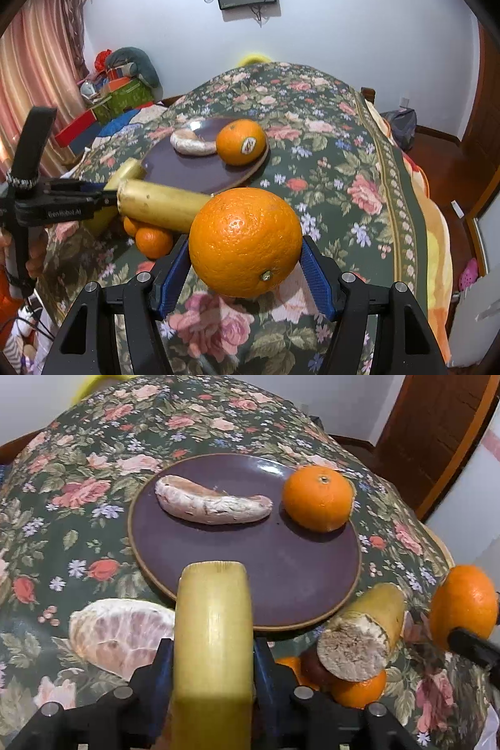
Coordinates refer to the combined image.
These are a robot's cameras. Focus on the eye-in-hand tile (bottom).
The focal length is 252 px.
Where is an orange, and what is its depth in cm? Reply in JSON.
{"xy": [318, 497], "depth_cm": 17.9}
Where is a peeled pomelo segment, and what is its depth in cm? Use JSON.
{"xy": [212, 506], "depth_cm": 18.3}
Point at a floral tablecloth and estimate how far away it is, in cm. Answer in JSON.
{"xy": [10, 562], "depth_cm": 14.7}
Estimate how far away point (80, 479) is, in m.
0.237
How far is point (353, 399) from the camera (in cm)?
133.4
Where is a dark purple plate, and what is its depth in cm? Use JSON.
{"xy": [296, 571], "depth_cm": 18.7}
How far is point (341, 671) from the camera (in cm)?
9.6
